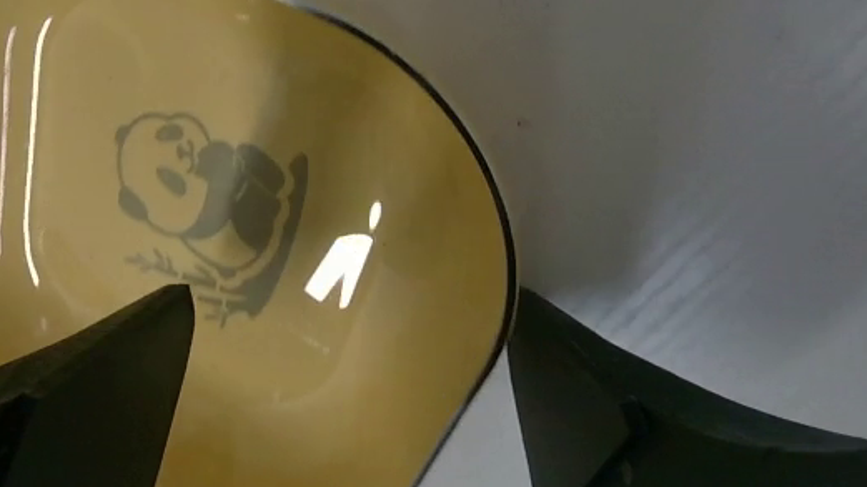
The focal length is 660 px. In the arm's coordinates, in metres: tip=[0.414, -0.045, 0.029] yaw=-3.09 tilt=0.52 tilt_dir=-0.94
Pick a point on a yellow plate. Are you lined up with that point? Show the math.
Yellow plate: pixel (157, 160)
Going straight down, the gripper lands at: (358, 284)
Offset right in the picture: about -0.052 m
Offset up in the picture: about 0.026 m
Picture right, in the arm's axes = (cos(yaw), sin(yaw)) = (cos(-3.09), sin(-3.09)) = (-0.999, -0.052)
Picture up, in the arm's axes = (-sin(yaw), cos(yaw)) = (0.052, -0.999)
Move = offset right * picture right + offset up * picture up = -0.052 * (-0.999, -0.052) + 0.026 * (0.052, -0.999) = (0.053, -0.023) m
New position = tip + move = (0.414, -0.045) + (0.053, -0.023) = (0.467, -0.068) m
Length of the move = sqrt(0.053^2 + (-0.023)^2) = 0.058 m
Lined up (within 0.02 m)? 0.058 >= 0.02, so no
